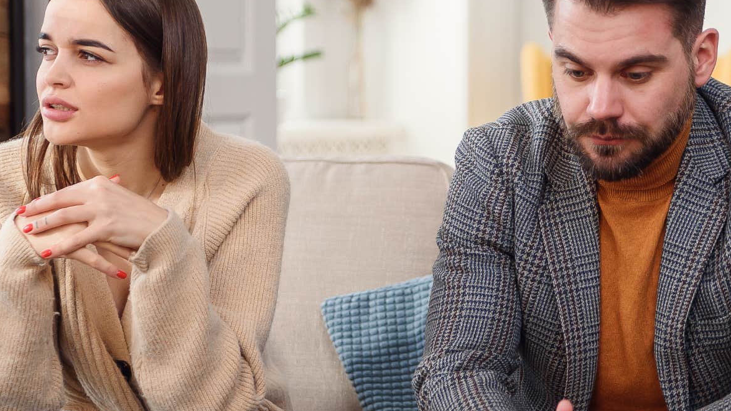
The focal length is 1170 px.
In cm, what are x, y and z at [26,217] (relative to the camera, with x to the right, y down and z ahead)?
(-39, 1, 136)

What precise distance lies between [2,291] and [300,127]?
449 cm

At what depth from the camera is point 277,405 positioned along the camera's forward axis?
156 cm

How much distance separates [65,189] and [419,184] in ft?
2.42

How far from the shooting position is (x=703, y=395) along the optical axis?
143 centimetres

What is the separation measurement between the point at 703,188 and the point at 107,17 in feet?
2.51

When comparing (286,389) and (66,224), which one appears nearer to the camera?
(66,224)

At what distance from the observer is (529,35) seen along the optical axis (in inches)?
264

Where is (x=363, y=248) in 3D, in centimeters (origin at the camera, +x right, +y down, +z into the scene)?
(0, 7, 190)

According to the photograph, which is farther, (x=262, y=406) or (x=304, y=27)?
(x=304, y=27)

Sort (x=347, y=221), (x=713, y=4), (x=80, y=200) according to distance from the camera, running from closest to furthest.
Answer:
(x=80, y=200)
(x=347, y=221)
(x=713, y=4)

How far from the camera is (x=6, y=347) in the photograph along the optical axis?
1387mm

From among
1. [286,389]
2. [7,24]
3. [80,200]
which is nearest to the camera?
[80,200]

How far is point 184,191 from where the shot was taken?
5.04 feet

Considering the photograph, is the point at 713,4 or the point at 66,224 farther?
the point at 713,4

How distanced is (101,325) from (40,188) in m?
0.20

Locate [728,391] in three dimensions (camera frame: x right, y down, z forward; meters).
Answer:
(0.45, 0.23, 1.45)

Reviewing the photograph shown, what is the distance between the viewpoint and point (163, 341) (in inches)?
53.8

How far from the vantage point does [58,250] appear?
133 cm

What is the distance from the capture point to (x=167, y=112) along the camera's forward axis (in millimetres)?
1492

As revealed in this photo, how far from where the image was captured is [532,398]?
1.50 metres

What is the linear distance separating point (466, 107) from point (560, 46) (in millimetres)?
4837

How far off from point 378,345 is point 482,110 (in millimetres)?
4743
